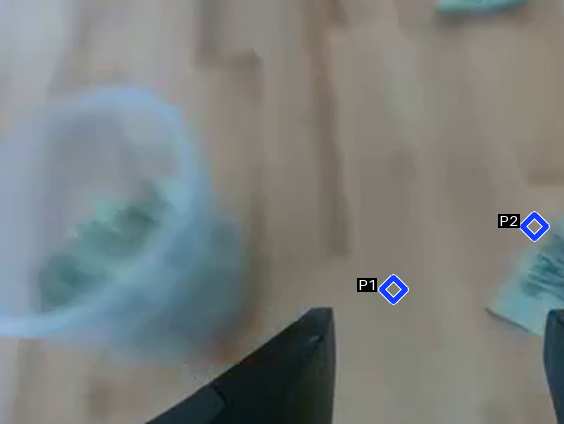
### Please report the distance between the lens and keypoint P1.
The depth is 0.253 meters.

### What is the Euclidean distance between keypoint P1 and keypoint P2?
It comes to 0.068 meters.

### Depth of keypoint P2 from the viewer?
About 0.242 meters from the camera.

